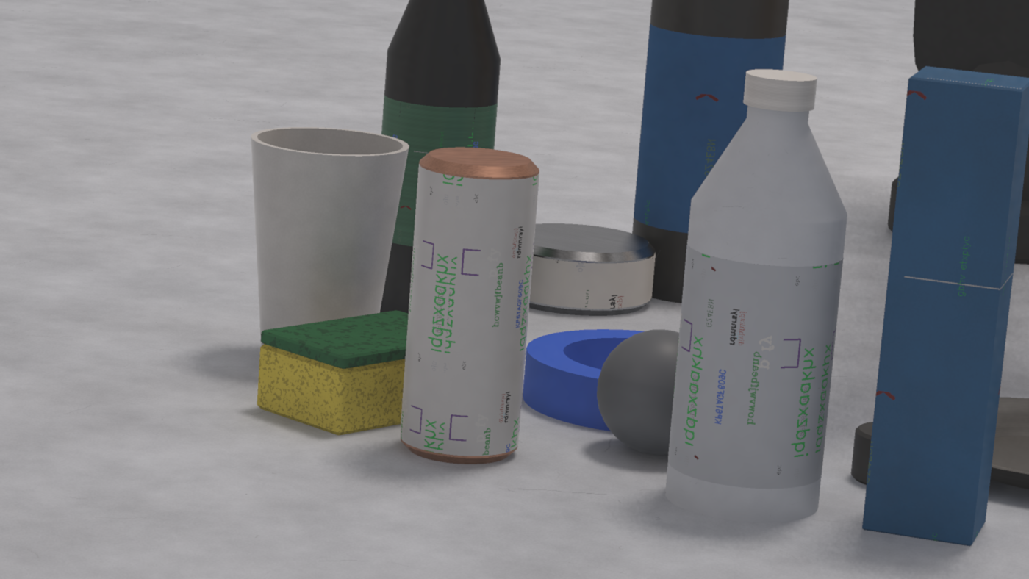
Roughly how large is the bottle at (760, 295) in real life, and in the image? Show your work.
Real size ≈ 19.1 cm
Edges: (739, 521), (782, 70)
Size in pixels = √((782 − 739)² + (521 − 70)²) = 453 px
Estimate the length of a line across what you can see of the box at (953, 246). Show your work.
Real size ≈ 19.8 cm
Edges: (923, 538), (972, 71)
Size in pixels = √((972 − 923)² + (538 − 71)²) = 470 px
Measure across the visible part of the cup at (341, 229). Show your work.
Real size ≈ 6.7 cm
Edges: (256, 233), (394, 227)
Size in pixels = √((394 − 256)² + (233 − 227)²) = 138 px
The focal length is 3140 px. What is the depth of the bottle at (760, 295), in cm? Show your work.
Depth = focal length × real size ÷ size in pixels = 3140 × 19.1 ÷ 453 = 132.4 cm
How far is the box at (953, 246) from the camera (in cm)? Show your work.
Depth = focal length × real size ÷ size in pixels = 3140 × 19.8 ÷ 470 = 132.3 cm
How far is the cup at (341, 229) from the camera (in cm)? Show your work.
Depth = focal length × real size ÷ size in pixels = 3140 × 6.7 ÷ 138 = 152.4 cm
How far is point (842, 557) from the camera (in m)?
1.292
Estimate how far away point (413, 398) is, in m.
1.388
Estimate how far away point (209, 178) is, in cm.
200.2
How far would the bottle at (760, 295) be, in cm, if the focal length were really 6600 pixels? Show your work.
Depth = focal length × real size ÷ size in pixels = 6600 × 19.1 ÷ 453 = 278.3 cm
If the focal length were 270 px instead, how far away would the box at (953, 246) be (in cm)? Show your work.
Depth = focal length × real size ÷ size in pixels = 270 × 19.8 ÷ 470 = 11.4 cm
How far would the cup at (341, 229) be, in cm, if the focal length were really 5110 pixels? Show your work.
Depth = focal length × real size ÷ size in pixels = 5110 × 6.7 ÷ 138 = 248.1 cm
